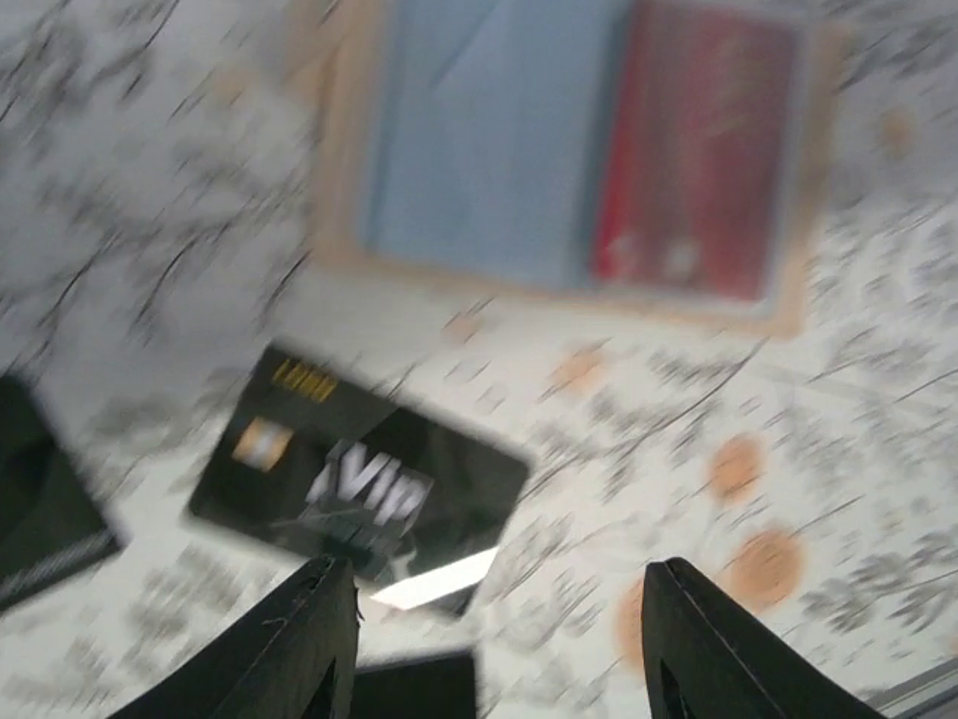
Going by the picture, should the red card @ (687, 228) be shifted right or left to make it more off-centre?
right
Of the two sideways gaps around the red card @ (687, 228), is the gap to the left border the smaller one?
no
